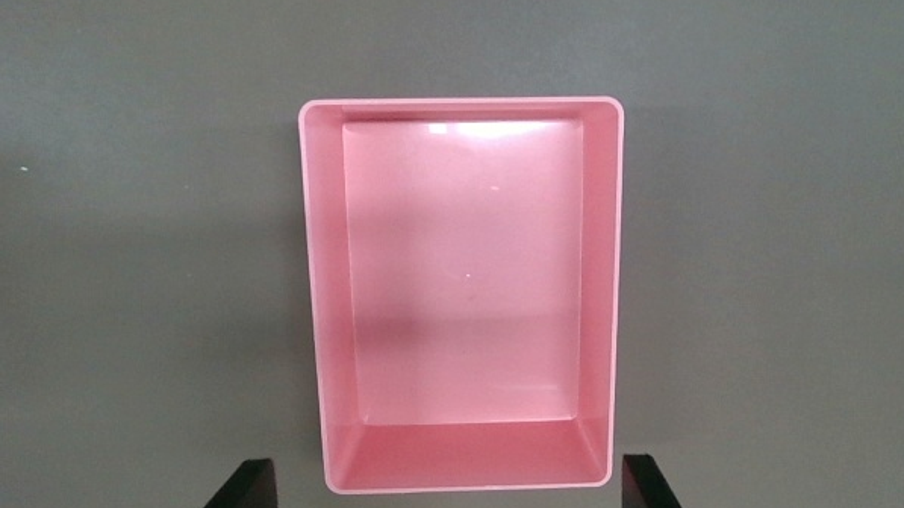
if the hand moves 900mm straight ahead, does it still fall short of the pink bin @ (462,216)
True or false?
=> false
